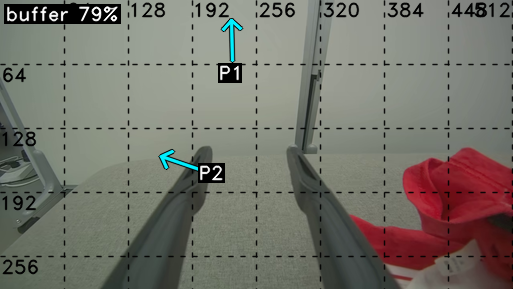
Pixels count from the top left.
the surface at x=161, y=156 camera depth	29.6 inches
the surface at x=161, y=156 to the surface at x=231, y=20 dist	21.4 inches
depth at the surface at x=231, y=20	21.5 inches
